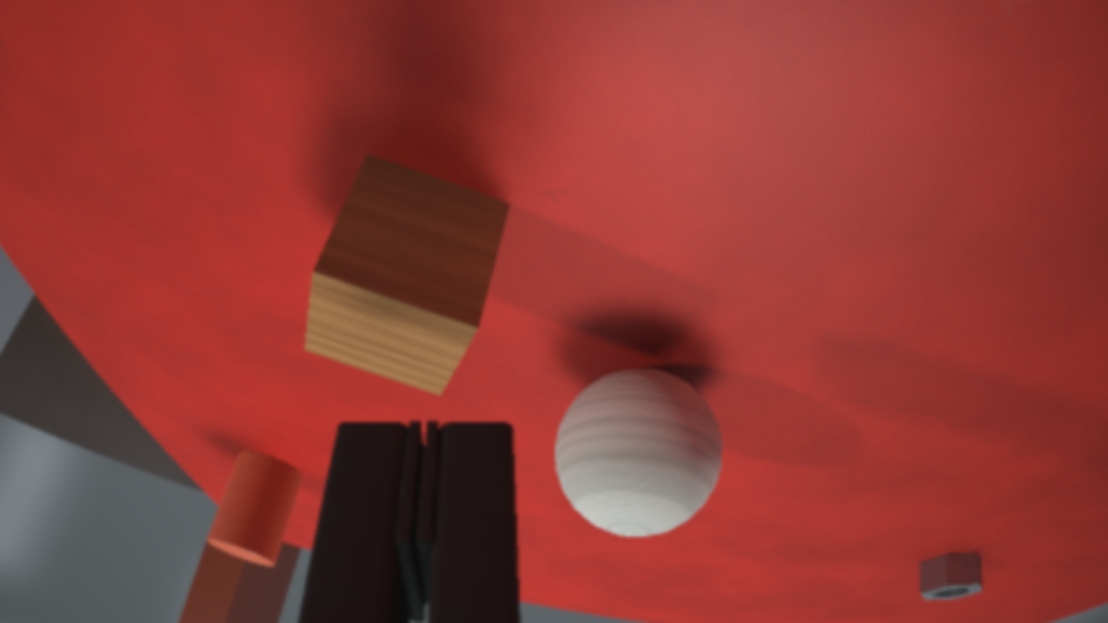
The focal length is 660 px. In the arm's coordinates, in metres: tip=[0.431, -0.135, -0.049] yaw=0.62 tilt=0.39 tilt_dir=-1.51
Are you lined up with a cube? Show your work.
Cube: pixel (404, 275)
Spot straight below the gripper: (464, 338)
Error right in the picture ≈ -0.011 m
Error up in the picture ≈ 0.008 m
Picture right, in the arm's axes = (cos(yaw), sin(yaw)) = (cos(0.62), sin(0.62)) = (0.814, 0.581)
Picture up, in the arm's axes = (-sin(yaw), cos(yaw)) = (-0.581, 0.814)
Move = error right × picture right + error up × picture up = -0.011 × (0.814, 0.581) + 0.008 × (-0.581, 0.814) = (-0.014, 0.000) m
New position = tip + move = (0.431, -0.135) + (-0.014, 0.000) = (0.417, -0.135) m
Distance to move = √((-0.014)² + 0.000²) = 0.014 m
Lined up (within 0.02 m)? 0.014 < 0.02, so yes
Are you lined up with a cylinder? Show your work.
Cylinder: pixel (256, 507)
Spot straight below the gripper: (464, 338)
Error right in the picture ≈ -0.111 m
Error up in the picture ≈ -0.193 m
Picture right, in the arm's axes = (cos(yaw), sin(yaw)) = (cos(0.62), sin(0.62)) = (0.814, 0.581)
Picture up, in the arm's axes = (-sin(yaw), cos(yaw)) = (-0.581, 0.814)
Move = error right × picture right + error up × picture up = -0.111 × (0.814, 0.581) + (-0.193) × (-0.581, 0.814) = (0.022, -0.222) m
New position = tip + move = (0.431, -0.135) + (0.022, -0.222) = (0.453, -0.357) m
Distance to move = √(0.022² + (-0.222)²) = 0.223 m
Lined up (within 0.02 m)? 0.223 ≥ 0.02, so no
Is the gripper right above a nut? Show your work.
Nut: pixel (952, 574)
Spot straight below the gripper: (464, 338)
Error right in the picture ≈ 0.228 m
Error up in the picture ≈ -0.181 m
Picture right, in the arm's axes = (cos(yaw), sin(yaw)) = (cos(0.62), sin(0.62)) = (0.814, 0.581)
Picture up, in the arm's axes = (-sin(yaw), cos(yaw)) = (-0.581, 0.814)
Move = error right × picture right + error up × picture up = 0.228 × (0.814, 0.581) + (-0.181) × (-0.581, 0.814) = (0.291, -0.015) m
New position = tip + move = (0.431, -0.135) + (0.291, -0.015) = (0.722, -0.150) m
Distance to move = √(0.291² + (-0.015)²) = 0.291 m
Lined up (within 0.02 m)? 0.291 ≥ 0.02, so no
